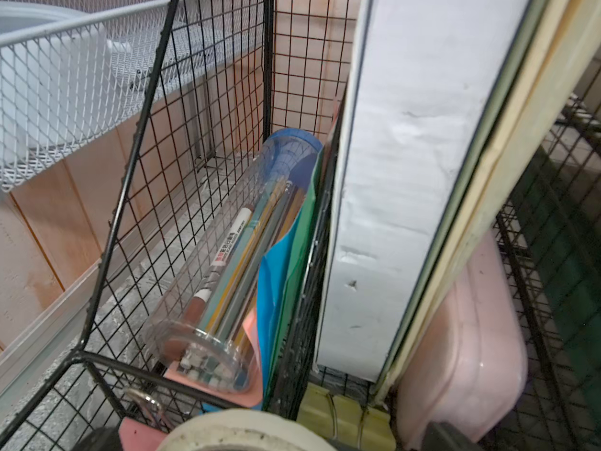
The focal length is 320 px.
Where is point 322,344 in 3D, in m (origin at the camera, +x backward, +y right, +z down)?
(-0.185, 0.012, 0.066)

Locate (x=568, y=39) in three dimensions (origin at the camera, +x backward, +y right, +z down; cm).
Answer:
(-8.2, 6.0, -3.9)

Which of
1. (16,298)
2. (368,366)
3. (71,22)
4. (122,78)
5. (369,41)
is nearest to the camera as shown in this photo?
(369,41)

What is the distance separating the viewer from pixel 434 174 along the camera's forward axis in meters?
0.11

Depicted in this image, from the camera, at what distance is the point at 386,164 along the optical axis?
114mm

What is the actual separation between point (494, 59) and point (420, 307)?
3.70 inches

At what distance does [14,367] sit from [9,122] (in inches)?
8.67

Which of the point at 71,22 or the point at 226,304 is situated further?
the point at 226,304

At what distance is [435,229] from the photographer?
12.3cm

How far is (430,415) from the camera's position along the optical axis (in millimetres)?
145

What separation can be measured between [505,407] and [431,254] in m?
0.07

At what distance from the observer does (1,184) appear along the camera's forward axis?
108 millimetres

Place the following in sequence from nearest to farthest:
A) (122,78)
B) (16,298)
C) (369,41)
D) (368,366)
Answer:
1. (369,41)
2. (122,78)
3. (368,366)
4. (16,298)

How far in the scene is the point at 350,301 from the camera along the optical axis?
16.0cm

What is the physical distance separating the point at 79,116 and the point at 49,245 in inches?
7.48

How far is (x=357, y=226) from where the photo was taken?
0.13 meters

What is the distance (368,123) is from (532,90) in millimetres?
41

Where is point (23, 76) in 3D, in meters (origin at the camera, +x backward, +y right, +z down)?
(-0.111, -0.100, -0.050)

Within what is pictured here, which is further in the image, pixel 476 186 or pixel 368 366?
pixel 368 366

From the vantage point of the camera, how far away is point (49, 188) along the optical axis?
25.7 centimetres

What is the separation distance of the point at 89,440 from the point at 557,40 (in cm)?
14.6

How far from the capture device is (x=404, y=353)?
6.51 inches

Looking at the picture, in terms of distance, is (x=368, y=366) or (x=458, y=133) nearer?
(x=458, y=133)
